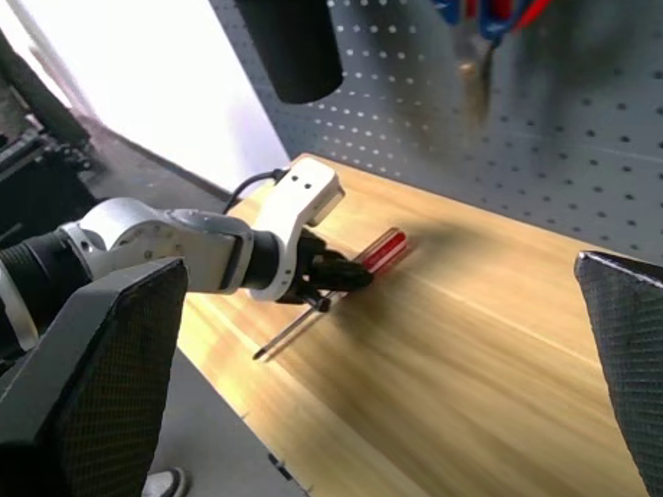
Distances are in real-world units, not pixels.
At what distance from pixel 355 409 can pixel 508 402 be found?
11.8cm

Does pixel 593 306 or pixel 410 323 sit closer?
pixel 593 306

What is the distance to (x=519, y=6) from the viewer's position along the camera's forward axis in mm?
316

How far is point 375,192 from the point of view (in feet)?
2.111

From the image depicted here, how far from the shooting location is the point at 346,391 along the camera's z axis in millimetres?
465

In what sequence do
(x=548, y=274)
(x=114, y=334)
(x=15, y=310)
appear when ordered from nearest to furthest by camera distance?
(x=114, y=334), (x=15, y=310), (x=548, y=274)

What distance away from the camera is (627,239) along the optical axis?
0.432 meters

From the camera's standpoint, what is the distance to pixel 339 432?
0.439 meters

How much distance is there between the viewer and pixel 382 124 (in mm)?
583

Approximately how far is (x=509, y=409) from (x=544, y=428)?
1.05 inches

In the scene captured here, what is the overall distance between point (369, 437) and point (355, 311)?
0.129m

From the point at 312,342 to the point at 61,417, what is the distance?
0.465 m

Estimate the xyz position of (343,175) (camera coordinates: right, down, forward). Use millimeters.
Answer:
(15, -90, 696)

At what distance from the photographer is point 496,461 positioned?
371 mm

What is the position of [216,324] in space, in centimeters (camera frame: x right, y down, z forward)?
(-11.9, 7.9, 59.3)

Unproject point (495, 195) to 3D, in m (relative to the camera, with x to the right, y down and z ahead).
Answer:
(0.151, -0.049, 0.522)

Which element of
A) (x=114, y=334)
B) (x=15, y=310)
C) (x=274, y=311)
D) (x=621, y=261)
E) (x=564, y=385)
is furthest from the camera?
(x=274, y=311)

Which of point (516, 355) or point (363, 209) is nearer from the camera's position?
point (516, 355)

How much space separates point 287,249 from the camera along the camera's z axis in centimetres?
46.1

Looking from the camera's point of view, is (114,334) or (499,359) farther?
(499,359)

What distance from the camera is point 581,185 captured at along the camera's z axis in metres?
0.429

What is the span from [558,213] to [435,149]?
0.132 metres
